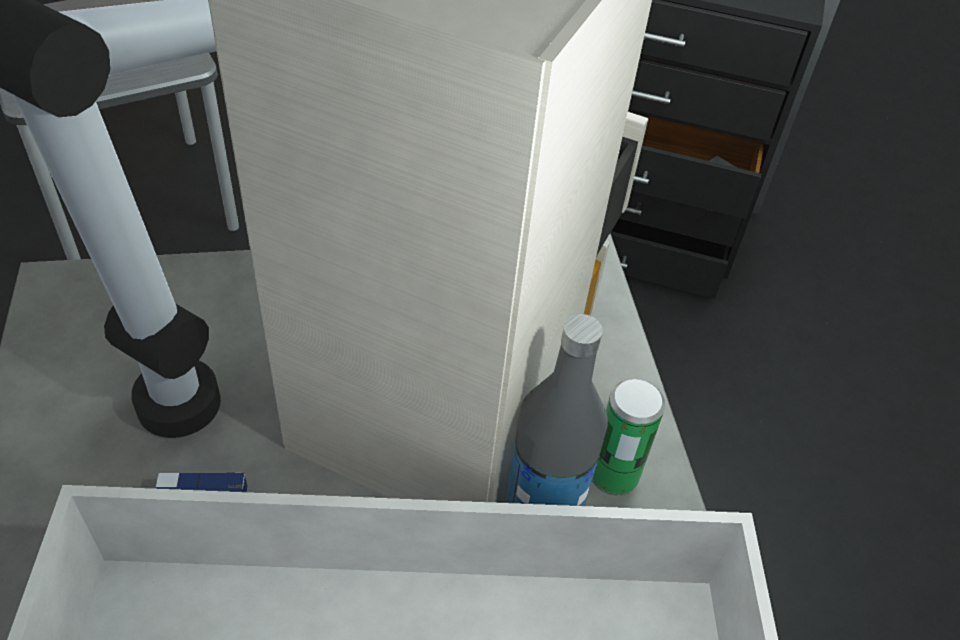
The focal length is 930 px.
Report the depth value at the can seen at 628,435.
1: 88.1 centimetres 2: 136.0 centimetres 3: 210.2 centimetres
1
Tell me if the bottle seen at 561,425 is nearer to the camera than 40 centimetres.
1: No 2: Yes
1
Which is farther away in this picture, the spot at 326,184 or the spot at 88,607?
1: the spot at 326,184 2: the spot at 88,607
2
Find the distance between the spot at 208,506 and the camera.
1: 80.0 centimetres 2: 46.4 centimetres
1
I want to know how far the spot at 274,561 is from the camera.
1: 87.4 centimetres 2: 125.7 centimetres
1
